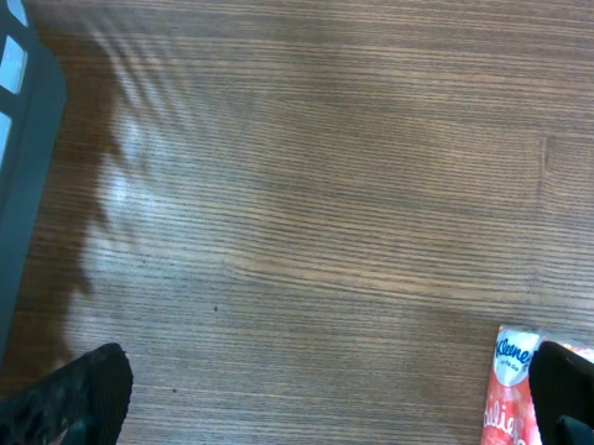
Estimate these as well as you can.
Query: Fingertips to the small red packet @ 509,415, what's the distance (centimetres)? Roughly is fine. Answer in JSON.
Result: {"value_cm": 12}
